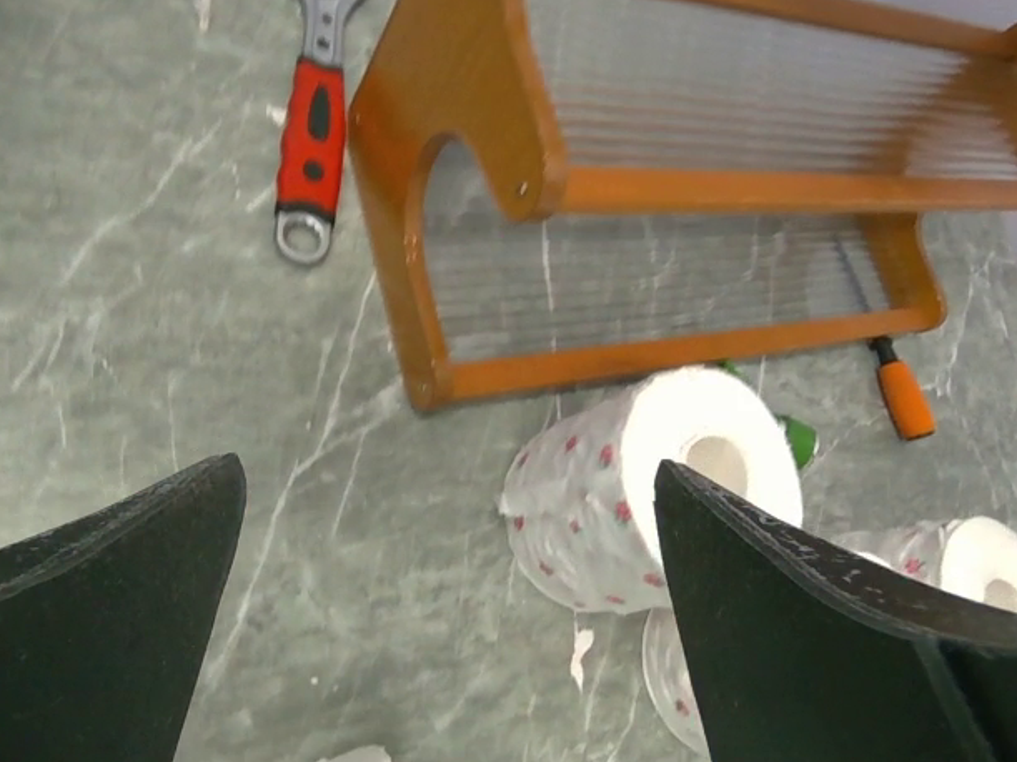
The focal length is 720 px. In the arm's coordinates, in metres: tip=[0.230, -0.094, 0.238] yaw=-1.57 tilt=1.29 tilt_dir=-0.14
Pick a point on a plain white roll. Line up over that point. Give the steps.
Plain white roll: at (969, 558)
Spot straight below the gripper: (244, 579)
Offset right in the image ≈ 0.372 m
Offset up in the image ≈ 0.023 m
Image right, in the arm's axes = (cos(yaw), sin(yaw)) = (cos(-1.57), sin(-1.57)) = (0.001, -1.000)
Image up, in the arm's axes = (-sin(yaw), cos(yaw)) = (1.000, 0.001)
Move = offset right × image right + offset up × image up = 0.372 × (0.001, -1.000) + 0.023 × (1.000, 0.001) = (0.023, -0.372) m
Target = tip + move = (0.230, -0.094) + (0.023, -0.372) = (0.253, -0.466) m
Distance to move = √(0.023² + (-0.372)²) = 0.373 m
Lined up before the move (within 0.02 m)? 0.373 ≥ 0.02, so no
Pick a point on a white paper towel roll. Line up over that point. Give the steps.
White paper towel roll: at (691, 418)
Spot straight below the gripper: (244, 579)
Offset right in the image ≈ 0.175 m
Offset up in the image ≈ 0.074 m
Image right, in the arm's axes = (cos(yaw), sin(yaw)) = (cos(-1.57), sin(-1.57)) = (0.001, -1.000)
Image up, in the arm's axes = (-sin(yaw), cos(yaw)) = (1.000, 0.001)
Move = offset right × image right + offset up × image up = 0.175 × (0.001, -1.000) + 0.074 × (1.000, 0.001) = (0.074, -0.175) m
Target = tip + move = (0.230, -0.094) + (0.074, -0.175) = (0.304, -0.269) m
Distance to move = √(0.074² + (-0.175)²) = 0.190 m
Lined up before the move (within 0.02 m)? 0.190 ≥ 0.02, so no
